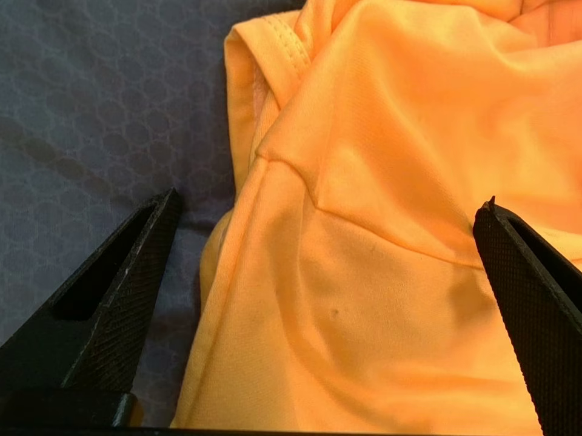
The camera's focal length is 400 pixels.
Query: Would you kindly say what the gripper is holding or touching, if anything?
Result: Its fingers are open around a bright yellow-orange cloth, and the right finger appears to be touching it.
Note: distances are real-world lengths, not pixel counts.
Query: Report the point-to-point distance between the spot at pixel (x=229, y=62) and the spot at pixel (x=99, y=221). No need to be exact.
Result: About 6 centimetres apart.
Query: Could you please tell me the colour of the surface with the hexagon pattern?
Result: Dark blue-grey
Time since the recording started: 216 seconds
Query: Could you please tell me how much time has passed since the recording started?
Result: 216 seconds
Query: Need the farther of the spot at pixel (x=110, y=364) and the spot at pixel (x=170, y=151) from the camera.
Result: I'd go with the spot at pixel (x=170, y=151).
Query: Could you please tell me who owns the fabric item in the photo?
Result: I'm sorry, but the photo doesn't show who owns it.
